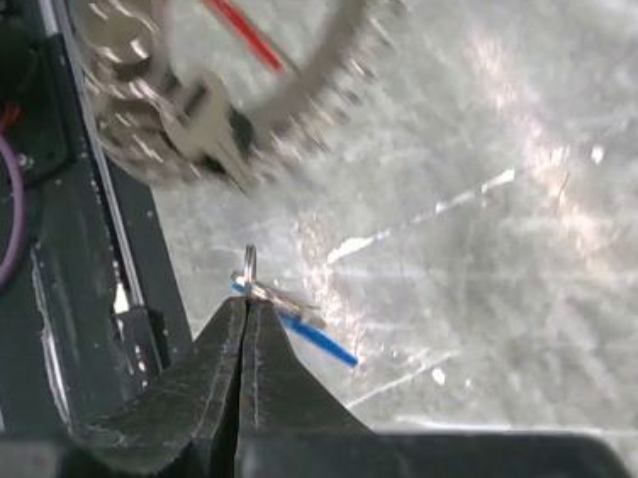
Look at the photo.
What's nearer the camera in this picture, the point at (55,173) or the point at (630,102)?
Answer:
the point at (630,102)
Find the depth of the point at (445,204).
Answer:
37.9 cm
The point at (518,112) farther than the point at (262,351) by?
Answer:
26.8 cm
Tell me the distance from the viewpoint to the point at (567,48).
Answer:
37.5 cm
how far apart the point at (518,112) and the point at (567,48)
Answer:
4.4 cm
